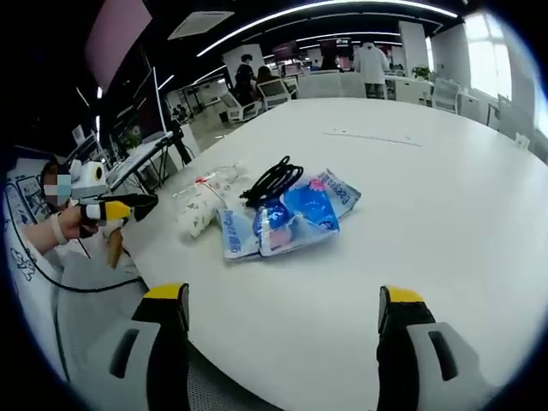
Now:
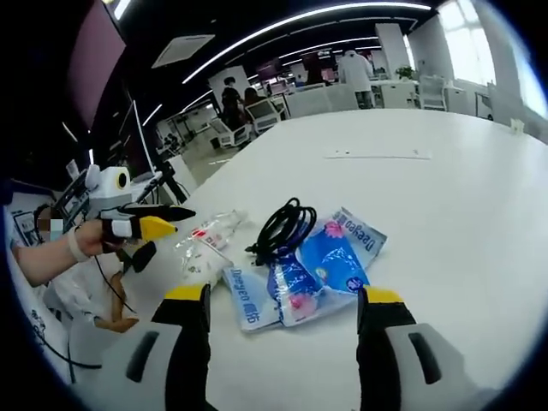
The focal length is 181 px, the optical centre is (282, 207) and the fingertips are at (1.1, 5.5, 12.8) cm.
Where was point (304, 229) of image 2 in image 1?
[290, 180]
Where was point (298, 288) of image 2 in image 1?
[278, 226]
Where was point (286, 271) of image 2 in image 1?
[270, 212]
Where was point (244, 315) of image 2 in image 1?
[228, 245]
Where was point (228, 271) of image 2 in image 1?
[221, 211]
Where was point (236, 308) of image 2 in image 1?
[223, 241]
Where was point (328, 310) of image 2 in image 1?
[301, 244]
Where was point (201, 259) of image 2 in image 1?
[200, 197]
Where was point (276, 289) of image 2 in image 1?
[259, 227]
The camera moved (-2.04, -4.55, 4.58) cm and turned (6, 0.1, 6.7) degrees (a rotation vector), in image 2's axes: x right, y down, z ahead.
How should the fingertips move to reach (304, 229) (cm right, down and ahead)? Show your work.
Match in image 1: (290, 180)
Lens distortion: small
Corrected for the turn = (290, 180) rotated by (-6, -0.1, -6.7) degrees = (288, 198)
Parallax in y = 198 − 229 = -31 px
Pixels from centre = 198 − 207 = -9 px
Depth = (focal length × move down − pixels from centre × move ahead) / parallax = (181 × (-4.55) − (-9) × 4.58) / (-31) = (-823.55 − (-41.22)) / (-31) = -782.33 / (-31) = 25.2 cm
Right of the camera = (x − centre x) × depth / focal length = (304 − 282) × 25.2 / 181 = 3.1 cm
Down from the camera = (y − centre y) × depth / focal length = (229 − 207) × 25.2 / 181 = 3.1 cm
From the fingertips = (right, down, depth) − fingertips = (3.1, 3.1, 25.2) − (1.1, 5.5, 12.8) = (2.0, -2.4, 12.4) cm
Between the fingers? no
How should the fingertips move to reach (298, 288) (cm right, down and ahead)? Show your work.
Match in image 1: (278, 226)
Lens distortion: too large to triangulate
Depth by eye ≈ 19.7 cm
Right of the camera ≈ 1.9 cm
Down from the camera ≈ 9.6 cm
From the fingertips = (right, down, depth) − fingertips = (1.9, 9.6, 19.7) − (1.1, 5.5, 12.8) = (0.8, 4.1, 6.9) cm
Between the fingers? no
